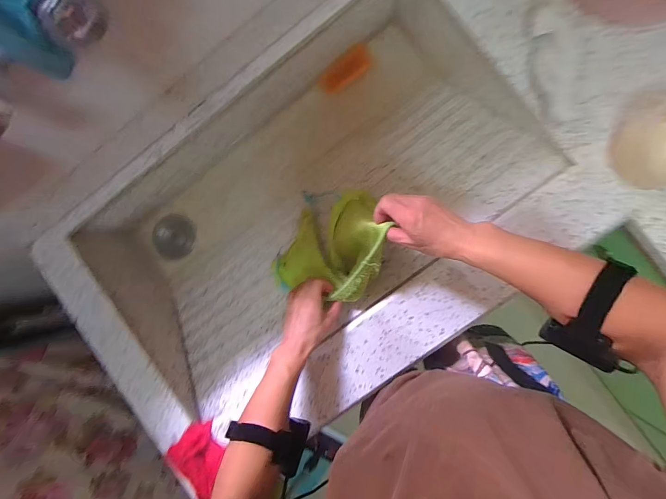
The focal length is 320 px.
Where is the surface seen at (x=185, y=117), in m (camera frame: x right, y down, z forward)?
(-0.255, -0.228, 0.558)

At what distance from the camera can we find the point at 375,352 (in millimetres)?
534

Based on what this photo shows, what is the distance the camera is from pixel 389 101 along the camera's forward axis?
71.5 centimetres

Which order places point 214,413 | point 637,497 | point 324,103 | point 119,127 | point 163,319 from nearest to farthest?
1. point 637,497
2. point 119,127
3. point 214,413
4. point 163,319
5. point 324,103

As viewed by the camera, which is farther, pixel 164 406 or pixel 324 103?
pixel 324 103

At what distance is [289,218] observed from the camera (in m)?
0.682

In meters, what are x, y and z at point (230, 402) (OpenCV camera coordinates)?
(-0.184, 0.274, 0.578)

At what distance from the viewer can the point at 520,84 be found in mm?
510

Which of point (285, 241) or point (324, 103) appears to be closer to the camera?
point (285, 241)

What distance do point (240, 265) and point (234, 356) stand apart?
0.188 m

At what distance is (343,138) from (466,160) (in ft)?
0.904

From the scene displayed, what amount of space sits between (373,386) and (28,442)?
0.568 metres

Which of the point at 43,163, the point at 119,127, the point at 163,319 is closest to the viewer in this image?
the point at 43,163

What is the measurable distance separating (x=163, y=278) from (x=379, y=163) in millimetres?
557

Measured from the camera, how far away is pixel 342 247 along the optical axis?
56.3cm

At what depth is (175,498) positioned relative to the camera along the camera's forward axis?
0.639 metres

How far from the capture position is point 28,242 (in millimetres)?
559

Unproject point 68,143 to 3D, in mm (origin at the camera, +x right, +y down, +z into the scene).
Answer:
(-386, -155, 470)

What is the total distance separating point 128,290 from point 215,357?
0.224 metres

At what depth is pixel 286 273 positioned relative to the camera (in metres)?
0.632

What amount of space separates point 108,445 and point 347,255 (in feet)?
1.943

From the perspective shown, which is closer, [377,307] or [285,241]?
[377,307]

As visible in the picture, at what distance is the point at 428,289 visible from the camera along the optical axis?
52.5 cm
